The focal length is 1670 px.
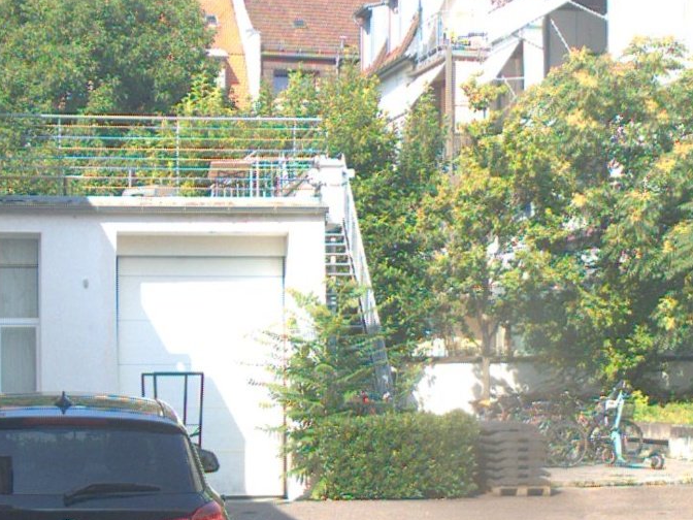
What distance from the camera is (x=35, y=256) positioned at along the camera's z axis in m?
23.8

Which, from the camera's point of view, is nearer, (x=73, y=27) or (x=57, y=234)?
(x=57, y=234)

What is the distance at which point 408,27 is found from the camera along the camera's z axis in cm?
5548

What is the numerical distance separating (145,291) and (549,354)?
37.9ft

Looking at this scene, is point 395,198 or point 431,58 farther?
point 431,58

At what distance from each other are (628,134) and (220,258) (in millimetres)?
10282

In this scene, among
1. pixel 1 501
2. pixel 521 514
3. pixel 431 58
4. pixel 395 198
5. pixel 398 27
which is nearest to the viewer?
pixel 1 501

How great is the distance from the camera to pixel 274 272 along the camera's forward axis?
2442 centimetres

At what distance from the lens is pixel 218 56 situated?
6769 centimetres

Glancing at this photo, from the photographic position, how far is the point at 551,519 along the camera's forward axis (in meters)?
18.5

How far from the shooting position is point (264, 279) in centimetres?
2440

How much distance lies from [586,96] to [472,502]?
12.0m

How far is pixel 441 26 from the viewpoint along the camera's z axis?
169 feet

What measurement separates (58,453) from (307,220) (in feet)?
53.0

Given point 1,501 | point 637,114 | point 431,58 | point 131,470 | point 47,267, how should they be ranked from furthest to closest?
point 431,58 > point 637,114 > point 47,267 > point 131,470 > point 1,501

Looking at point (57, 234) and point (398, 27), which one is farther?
point (398, 27)

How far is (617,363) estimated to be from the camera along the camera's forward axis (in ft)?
104

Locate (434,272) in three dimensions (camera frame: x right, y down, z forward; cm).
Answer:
(161, 23, 3035)

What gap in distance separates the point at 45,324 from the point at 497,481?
6.60 m

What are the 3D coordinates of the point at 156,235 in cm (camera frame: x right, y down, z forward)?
(-275, -33, 2409)

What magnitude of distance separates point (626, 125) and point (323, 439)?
12.2 meters

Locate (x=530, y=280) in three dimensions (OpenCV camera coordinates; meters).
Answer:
(3.36, 0.37, 30.51)

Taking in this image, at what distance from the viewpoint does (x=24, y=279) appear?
23.8m
